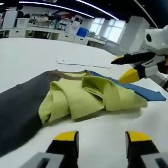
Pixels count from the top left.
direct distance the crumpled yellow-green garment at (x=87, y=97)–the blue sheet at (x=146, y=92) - 0.362 m
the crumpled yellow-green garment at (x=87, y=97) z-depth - 0.201 m
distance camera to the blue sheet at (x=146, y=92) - 0.412 m
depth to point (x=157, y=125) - 0.219 m
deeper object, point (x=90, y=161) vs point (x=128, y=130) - Point (x=128, y=130)
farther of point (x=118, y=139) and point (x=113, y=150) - Point (x=118, y=139)
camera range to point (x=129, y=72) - 0.190 m
